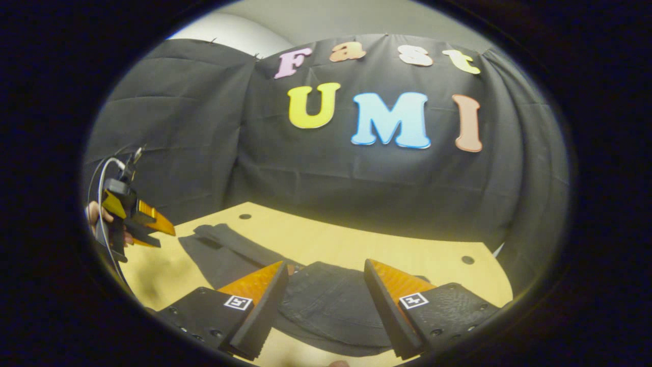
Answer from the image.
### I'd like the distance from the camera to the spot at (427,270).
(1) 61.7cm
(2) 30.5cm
2

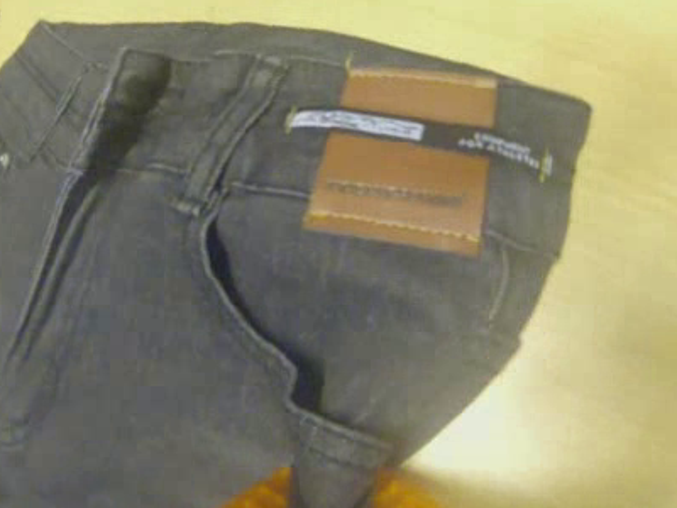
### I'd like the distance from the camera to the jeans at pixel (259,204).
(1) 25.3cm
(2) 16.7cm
2

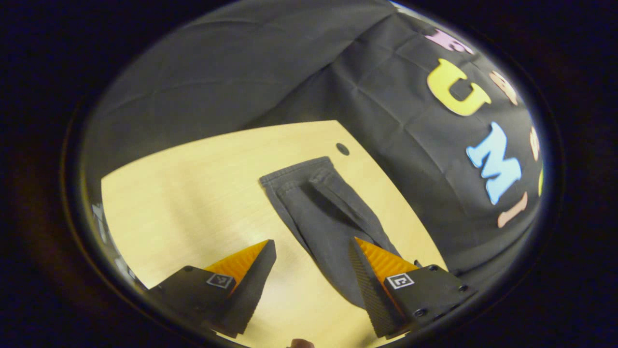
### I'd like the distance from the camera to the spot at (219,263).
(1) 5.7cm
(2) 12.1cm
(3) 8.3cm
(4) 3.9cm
3

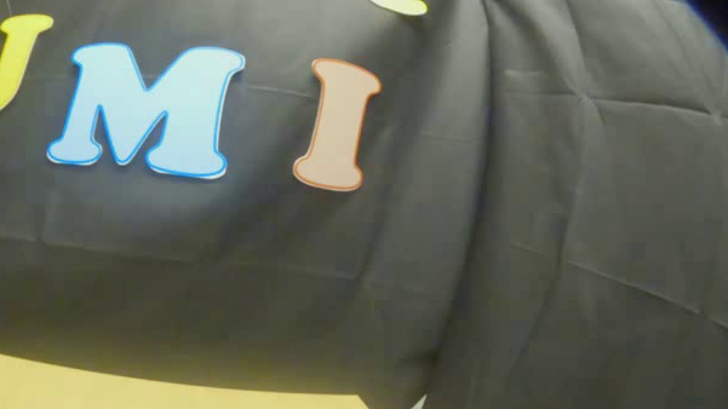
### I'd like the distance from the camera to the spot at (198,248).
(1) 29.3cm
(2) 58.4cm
2

